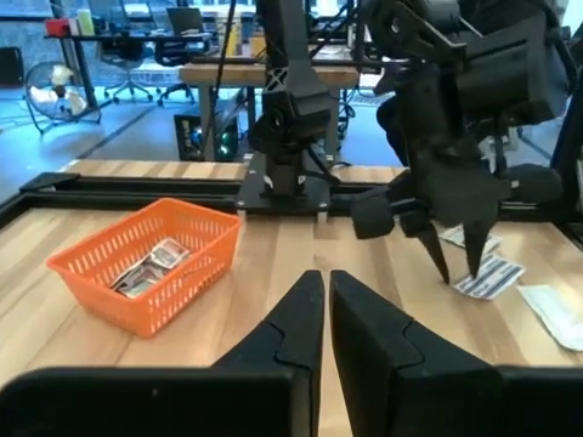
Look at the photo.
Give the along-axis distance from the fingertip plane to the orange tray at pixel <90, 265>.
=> 25.5 centimetres.
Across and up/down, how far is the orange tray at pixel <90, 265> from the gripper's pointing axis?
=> Left by 21.2 centimetres; down by 11.8 centimetres.
